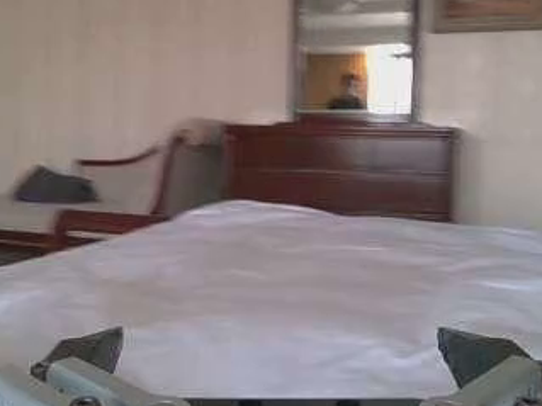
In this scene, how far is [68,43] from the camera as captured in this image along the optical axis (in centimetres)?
423.3

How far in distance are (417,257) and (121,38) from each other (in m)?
3.392

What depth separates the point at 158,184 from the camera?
3.262m

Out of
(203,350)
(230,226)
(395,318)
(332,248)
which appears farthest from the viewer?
(230,226)

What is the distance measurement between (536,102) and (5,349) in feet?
10.693

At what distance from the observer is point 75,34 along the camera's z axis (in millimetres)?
4214

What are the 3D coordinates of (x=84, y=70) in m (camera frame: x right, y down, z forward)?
(-1.199, -0.851, 4.211)

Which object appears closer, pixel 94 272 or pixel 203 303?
pixel 203 303

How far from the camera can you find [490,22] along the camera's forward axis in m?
3.418

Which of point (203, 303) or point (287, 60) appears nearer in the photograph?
point (203, 303)

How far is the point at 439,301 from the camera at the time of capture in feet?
2.719

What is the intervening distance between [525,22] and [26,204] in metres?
2.953

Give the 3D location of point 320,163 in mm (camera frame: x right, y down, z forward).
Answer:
(241, -193, 3291)

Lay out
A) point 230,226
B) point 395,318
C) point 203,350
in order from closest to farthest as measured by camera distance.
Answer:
point 203,350, point 395,318, point 230,226

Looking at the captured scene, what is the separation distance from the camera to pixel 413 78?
138.75 inches

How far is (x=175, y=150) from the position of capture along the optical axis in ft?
10.612

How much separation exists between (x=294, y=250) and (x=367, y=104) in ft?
8.440

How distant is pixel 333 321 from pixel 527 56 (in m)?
3.044

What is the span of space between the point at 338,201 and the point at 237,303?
98.19 inches

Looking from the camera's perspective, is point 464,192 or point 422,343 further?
point 464,192

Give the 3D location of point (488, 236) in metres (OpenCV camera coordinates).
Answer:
(0.475, 0.074, 1.472)

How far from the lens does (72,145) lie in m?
4.285

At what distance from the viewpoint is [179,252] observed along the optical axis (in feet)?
3.585
